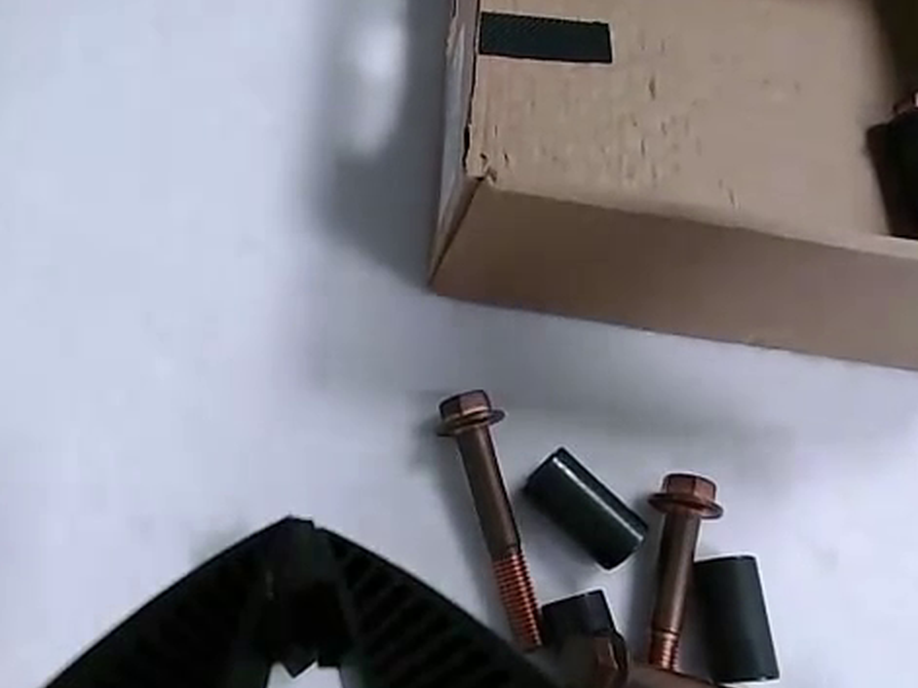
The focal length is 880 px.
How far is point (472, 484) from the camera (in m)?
0.251
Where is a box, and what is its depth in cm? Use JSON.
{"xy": [671, 264], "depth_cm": 23.9}
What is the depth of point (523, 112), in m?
0.307
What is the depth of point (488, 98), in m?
0.309
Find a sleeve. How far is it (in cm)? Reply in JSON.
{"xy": [583, 505], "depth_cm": 24.8}
